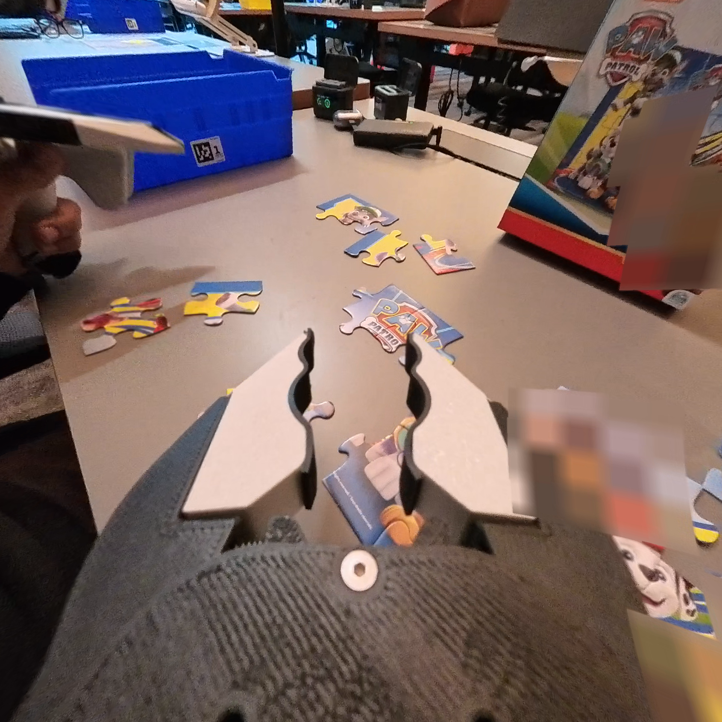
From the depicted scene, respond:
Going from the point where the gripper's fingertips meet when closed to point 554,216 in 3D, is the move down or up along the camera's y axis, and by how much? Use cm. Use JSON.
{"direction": "up", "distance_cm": 12.7}

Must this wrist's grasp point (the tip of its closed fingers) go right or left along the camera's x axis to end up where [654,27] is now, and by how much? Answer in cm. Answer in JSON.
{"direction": "right", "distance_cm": 21.6}

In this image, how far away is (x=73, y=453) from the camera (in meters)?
0.248

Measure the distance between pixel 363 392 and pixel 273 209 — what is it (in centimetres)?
28.8

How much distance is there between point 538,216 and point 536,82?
1728 mm

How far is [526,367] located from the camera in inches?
8.98

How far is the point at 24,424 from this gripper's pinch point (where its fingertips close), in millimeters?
365

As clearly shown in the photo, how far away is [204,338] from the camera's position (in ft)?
0.778

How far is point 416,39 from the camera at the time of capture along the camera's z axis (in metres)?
1.779

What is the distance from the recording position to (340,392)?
210 millimetres

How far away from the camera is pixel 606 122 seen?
0.254 meters

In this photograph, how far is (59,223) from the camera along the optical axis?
23.8 cm

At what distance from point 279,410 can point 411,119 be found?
0.788 meters

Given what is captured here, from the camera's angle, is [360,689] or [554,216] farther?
[554,216]

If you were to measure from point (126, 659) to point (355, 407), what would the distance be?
16.4 centimetres

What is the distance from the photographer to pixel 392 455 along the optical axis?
0.596 feet

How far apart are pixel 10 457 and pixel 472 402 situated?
0.371 metres

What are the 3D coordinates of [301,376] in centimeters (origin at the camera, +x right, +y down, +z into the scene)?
(-2.0, 0.5, 10.1)

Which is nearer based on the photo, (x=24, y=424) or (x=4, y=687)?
(x=4, y=687)

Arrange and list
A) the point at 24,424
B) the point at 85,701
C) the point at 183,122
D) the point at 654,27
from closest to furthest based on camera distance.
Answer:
the point at 85,701 < the point at 654,27 < the point at 24,424 < the point at 183,122

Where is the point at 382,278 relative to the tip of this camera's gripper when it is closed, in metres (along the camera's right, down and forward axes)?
(0.021, -0.066, 0.142)

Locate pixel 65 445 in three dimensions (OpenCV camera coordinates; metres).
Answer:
(-0.252, 0.072, 0.259)

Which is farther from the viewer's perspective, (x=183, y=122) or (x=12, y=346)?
(x=183, y=122)

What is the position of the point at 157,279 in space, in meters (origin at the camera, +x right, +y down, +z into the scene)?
(-0.189, -0.076, 0.282)

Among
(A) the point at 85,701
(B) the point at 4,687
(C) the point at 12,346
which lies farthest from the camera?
(C) the point at 12,346

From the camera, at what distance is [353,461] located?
0.178 meters

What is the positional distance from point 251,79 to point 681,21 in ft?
1.383
